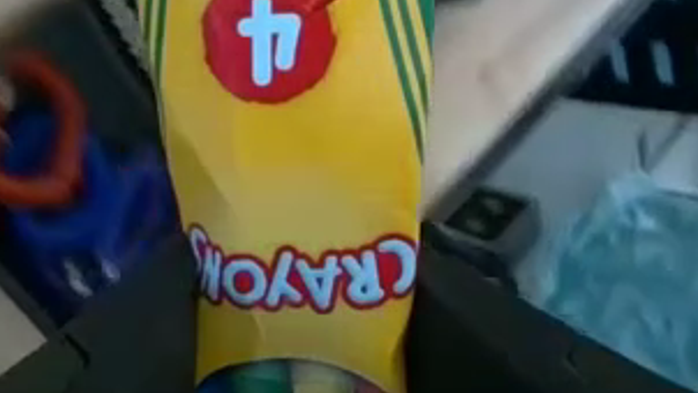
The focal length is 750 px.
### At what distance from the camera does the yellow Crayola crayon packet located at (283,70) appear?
Roughly 82 mm.

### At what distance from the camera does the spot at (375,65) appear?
Roughly 83 mm.

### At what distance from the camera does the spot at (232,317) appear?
Roughly 91 mm.

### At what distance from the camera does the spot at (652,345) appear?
Roughly 2211 mm.

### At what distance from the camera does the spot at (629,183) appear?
Roughly 2710 mm.

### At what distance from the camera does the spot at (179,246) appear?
Roughly 97 mm.

